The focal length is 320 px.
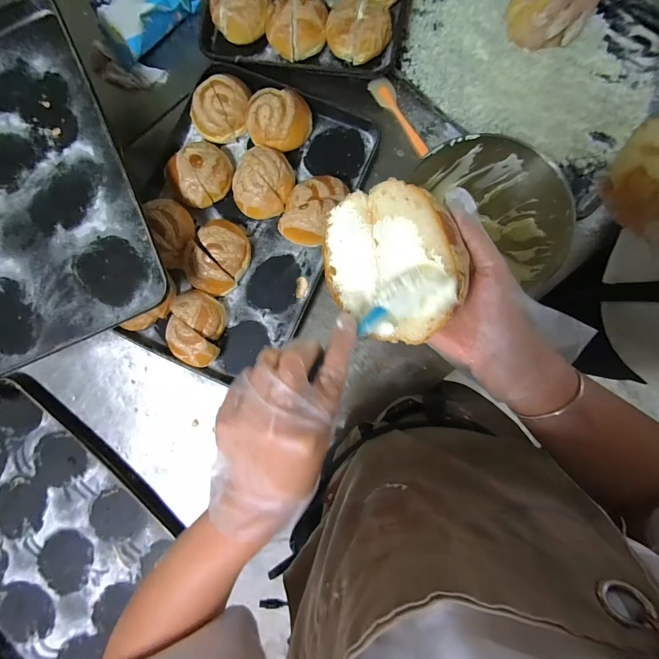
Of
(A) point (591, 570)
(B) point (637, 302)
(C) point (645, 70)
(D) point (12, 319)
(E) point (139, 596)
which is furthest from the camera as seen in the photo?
(C) point (645, 70)

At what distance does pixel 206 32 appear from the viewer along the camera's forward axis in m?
0.660

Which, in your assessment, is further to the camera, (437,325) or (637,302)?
(637,302)

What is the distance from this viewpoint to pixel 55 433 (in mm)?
654

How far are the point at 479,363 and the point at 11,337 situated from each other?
2.453 ft

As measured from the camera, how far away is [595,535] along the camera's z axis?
0.191 meters

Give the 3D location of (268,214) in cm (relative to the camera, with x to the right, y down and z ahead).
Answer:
(-12.1, -22.9, 62.9)

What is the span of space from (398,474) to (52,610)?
2.694 ft

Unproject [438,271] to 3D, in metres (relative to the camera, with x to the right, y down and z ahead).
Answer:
(0.081, -0.043, 0.235)

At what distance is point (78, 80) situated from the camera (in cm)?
55.8

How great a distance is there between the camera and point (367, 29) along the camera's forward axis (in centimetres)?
58.9

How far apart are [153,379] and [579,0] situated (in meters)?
1.055

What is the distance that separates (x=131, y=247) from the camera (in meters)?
0.559

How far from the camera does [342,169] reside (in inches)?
26.27

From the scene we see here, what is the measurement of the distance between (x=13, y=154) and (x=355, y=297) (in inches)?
28.51

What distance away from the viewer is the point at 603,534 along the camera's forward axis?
0.192 m

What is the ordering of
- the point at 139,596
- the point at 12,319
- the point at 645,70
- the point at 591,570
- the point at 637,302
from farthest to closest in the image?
1. the point at 645,70
2. the point at 12,319
3. the point at 637,302
4. the point at 139,596
5. the point at 591,570

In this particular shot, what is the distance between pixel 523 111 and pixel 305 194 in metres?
0.465

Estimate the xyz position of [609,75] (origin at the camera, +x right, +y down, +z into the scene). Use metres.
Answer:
(0.551, -0.501, 0.623)

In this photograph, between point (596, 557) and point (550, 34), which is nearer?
point (596, 557)

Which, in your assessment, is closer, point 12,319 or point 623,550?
point 623,550

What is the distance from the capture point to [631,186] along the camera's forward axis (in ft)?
0.951

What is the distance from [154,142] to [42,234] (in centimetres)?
29.5
